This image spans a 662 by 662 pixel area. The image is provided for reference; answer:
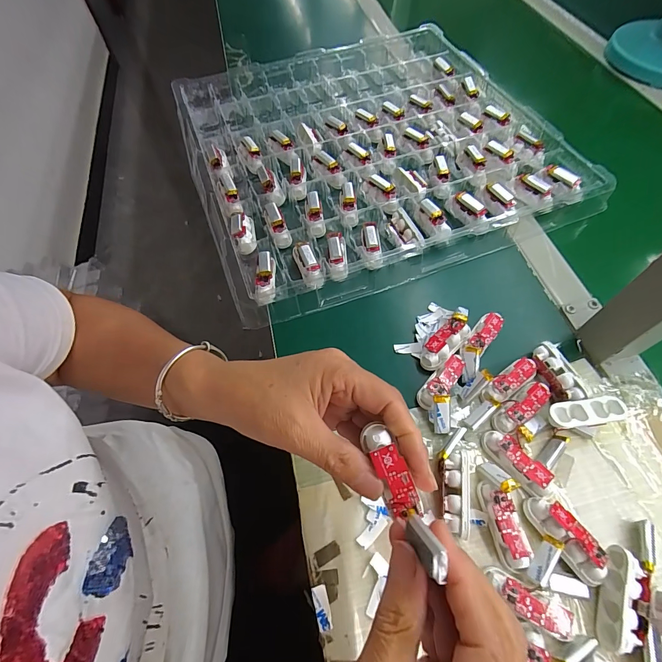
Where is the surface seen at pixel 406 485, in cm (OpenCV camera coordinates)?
(4.2, 8.6, 19.7)

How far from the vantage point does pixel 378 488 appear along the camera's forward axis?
0.199m

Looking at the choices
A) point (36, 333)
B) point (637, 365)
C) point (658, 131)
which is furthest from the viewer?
point (658, 131)

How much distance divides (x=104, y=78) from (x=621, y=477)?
2699 mm

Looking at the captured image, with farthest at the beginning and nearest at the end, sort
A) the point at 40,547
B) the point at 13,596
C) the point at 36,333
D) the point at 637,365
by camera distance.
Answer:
the point at 637,365 → the point at 36,333 → the point at 40,547 → the point at 13,596

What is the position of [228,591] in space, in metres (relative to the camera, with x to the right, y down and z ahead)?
(-0.103, 0.261, 0.353)

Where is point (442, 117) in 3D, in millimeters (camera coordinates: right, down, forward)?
(162, -310, 511)

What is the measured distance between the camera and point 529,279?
0.395m

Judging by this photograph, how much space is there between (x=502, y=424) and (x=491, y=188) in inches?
11.05

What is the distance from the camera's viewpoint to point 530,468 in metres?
0.278

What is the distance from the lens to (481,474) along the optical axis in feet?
0.957

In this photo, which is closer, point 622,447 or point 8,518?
point 8,518

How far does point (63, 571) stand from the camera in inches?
8.29

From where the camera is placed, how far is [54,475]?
22.2 cm

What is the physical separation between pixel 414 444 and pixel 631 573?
19.2cm

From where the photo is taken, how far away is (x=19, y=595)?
0.603 feet

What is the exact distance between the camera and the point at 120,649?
0.738 feet

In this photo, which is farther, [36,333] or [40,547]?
[36,333]

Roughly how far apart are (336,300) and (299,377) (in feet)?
0.599

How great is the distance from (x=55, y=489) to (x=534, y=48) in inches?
47.22

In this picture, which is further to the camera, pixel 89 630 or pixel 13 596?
pixel 89 630

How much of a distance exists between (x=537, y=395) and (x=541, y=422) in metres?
0.023

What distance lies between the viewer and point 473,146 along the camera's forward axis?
459 mm
